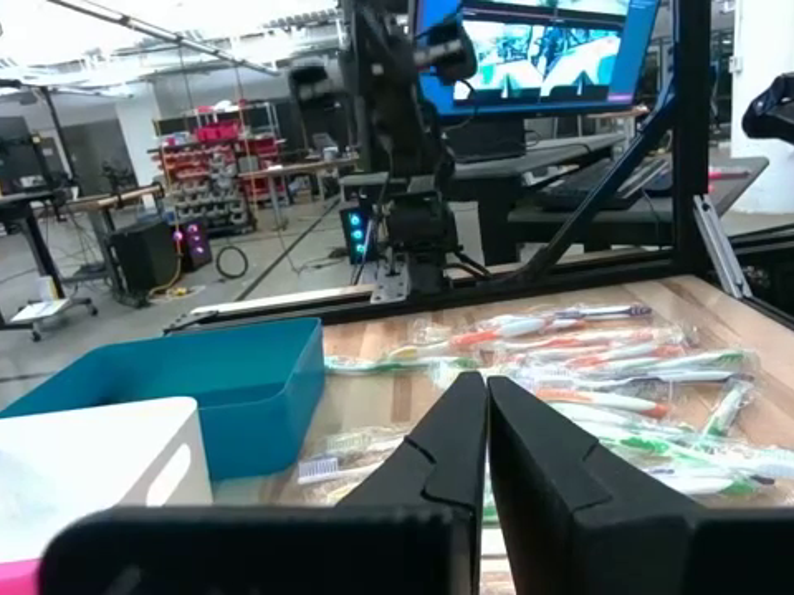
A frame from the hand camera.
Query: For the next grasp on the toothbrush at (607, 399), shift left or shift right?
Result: Right
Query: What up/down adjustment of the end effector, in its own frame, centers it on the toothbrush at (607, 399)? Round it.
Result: 0.18 m down
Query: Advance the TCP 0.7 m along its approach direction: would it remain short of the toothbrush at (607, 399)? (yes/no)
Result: No
